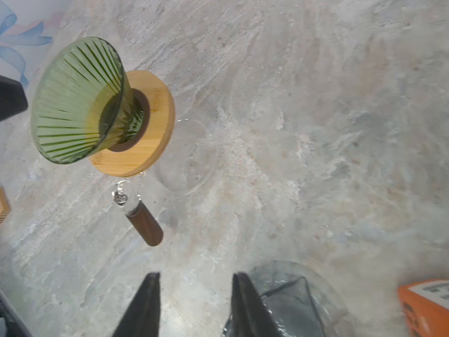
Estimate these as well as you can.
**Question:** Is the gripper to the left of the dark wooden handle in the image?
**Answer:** no

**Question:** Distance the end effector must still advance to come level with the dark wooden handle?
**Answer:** roughly 148 millimetres

